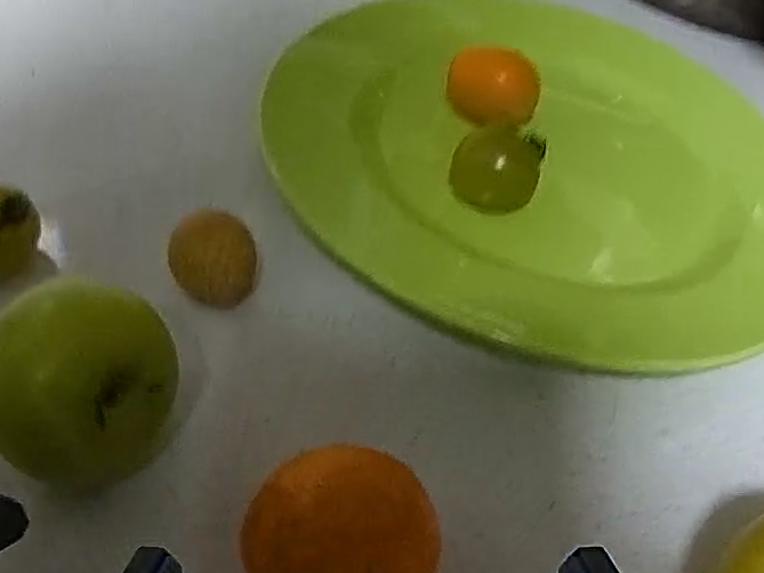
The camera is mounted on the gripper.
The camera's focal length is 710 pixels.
What would you say the width of the small dark green tomato seen at (x=496, y=167) is? Measure in cm. Leave out the unit.
Answer:
2.9
the depth at the plate? Measure in cm. Leave out the unit.
Answer:
23.1
The apple seen at (x=77, y=368) vs the small dark green tomato seen at (x=496, y=167), which is nearer the lens?
Answer:
apple
